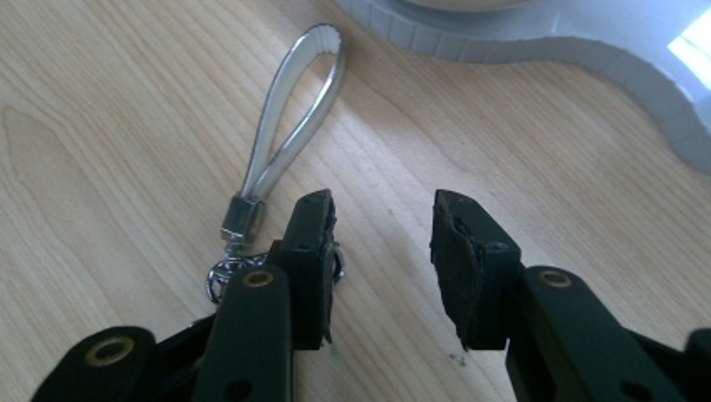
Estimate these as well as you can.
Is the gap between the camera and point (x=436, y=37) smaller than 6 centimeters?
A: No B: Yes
A: No
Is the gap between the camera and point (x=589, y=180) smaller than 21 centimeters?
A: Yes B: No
A: Yes
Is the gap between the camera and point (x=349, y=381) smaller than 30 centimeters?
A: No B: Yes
B: Yes
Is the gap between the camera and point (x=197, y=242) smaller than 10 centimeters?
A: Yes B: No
B: No
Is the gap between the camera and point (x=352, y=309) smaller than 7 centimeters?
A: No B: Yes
A: No
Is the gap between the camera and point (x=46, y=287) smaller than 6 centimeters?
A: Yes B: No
B: No
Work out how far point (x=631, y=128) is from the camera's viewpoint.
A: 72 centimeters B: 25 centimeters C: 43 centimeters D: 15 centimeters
D: 15 centimeters
